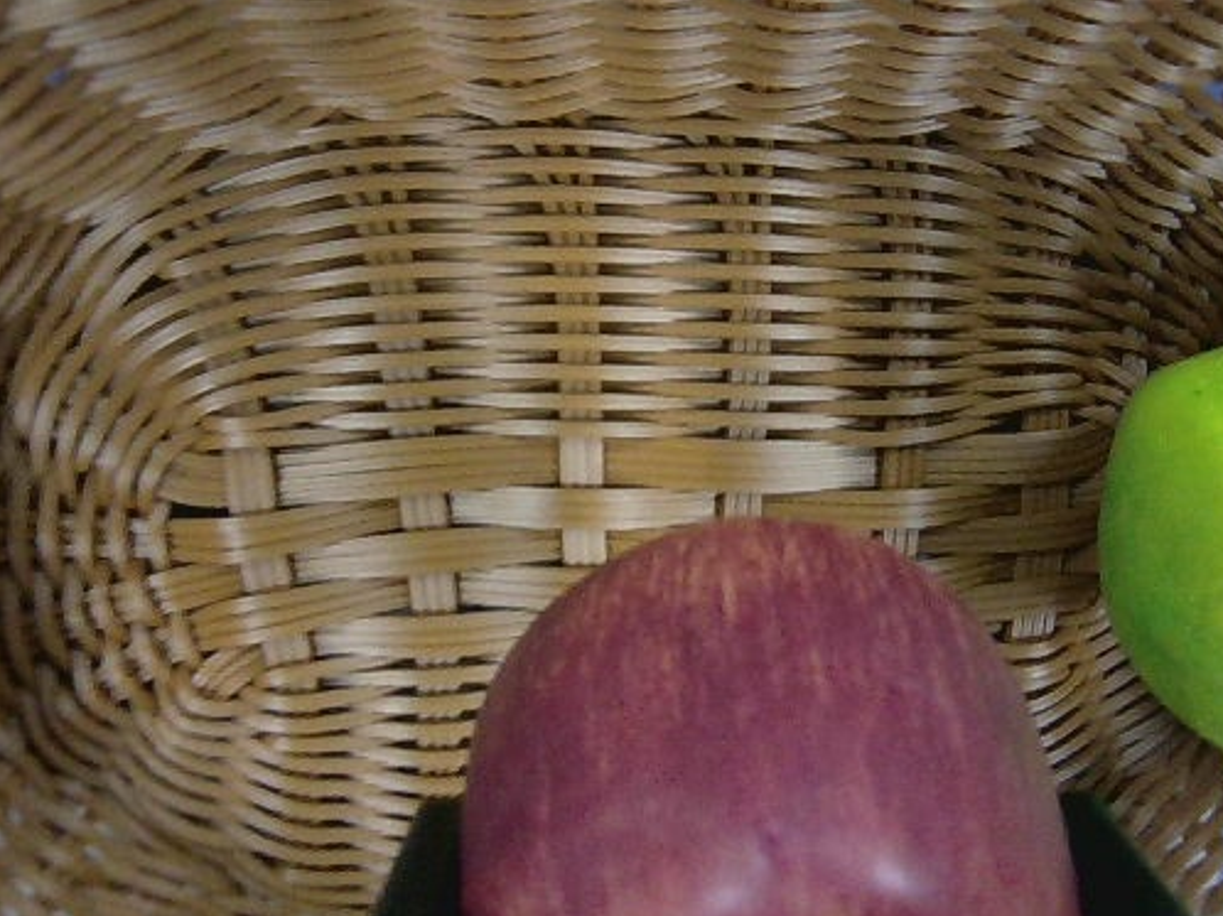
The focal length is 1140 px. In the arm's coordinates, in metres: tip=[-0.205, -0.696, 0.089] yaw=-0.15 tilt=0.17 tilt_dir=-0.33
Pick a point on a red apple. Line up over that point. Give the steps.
Red apple: at (764, 791)
Where the gripper would land: (667, 669)
Gap right in the picture ≈ -0.008 m, ignoring height (the point only appears right of the landing spot because of the viewpoint)
Gap up in the picture ≈ 0.027 m, ignoring height (the point only appears below the landing spot because of the viewpoint)
Picture right, in the arm's axes = (cos(yaw), sin(yaw)) = (cos(-0.15), sin(-0.15)) = (0.989, -0.149)
Picture up, in the arm's axes = (-sin(yaw), cos(yaw)) = (0.149, 0.989)
Move = gap right * picture right + gap up * picture up = -0.008 * (0.989, -0.149) + 0.027 * (0.149, 0.989) = (-0.004, 0.028) m
Target = tip + move = (-0.205, -0.696) + (-0.004, 0.028) = (-0.209, -0.668) m
Length of the move = sqrt((-0.004)^2 + 0.028^2) = 0.028 m
Already lined up (within 0.02 m)? 0.028 >= 0.02, so no
